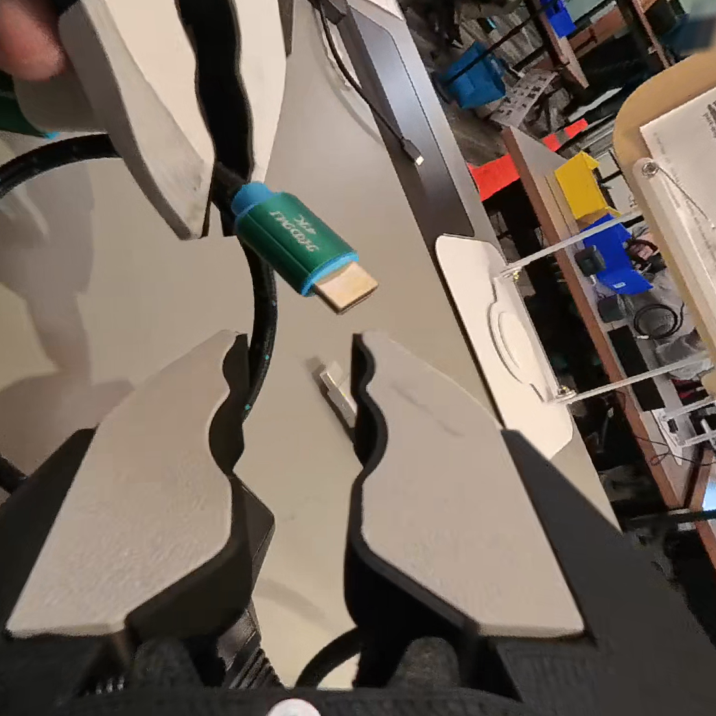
need distance the spot at pixel 521,0 to the spot at pixel 695,418
[A] 3.42 m [B] 1.75 m
[A] 3.42 m
How far is the spot at pixel 97,96 from where the picture was taken?
[A] 0.22 m [B] 0.12 m
[B] 0.12 m
Range to the spot at pixel 457,28?
[A] 1.91 m [B] 4.22 m [C] 2.84 m [D] 1.28 m
[B] 4.22 m
How do the spot at pixel 521,0 and the spot at pixel 197,190 compare, which is closer to the camera?
[A] the spot at pixel 197,190 [B] the spot at pixel 521,0
[A] the spot at pixel 197,190
Let me know the depth of the spot at pixel 428,229.
[A] 0.33 m [B] 0.49 m
[B] 0.49 m
What is the depth value of the spot at pixel 645,346?
[A] 3.08 m [B] 1.76 m
[B] 1.76 m
